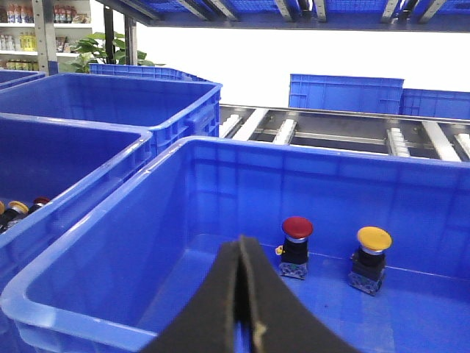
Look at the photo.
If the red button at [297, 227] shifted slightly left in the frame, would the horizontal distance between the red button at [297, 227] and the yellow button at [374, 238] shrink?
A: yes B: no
B: no
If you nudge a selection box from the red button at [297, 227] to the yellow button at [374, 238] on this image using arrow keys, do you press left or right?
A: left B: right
B: right
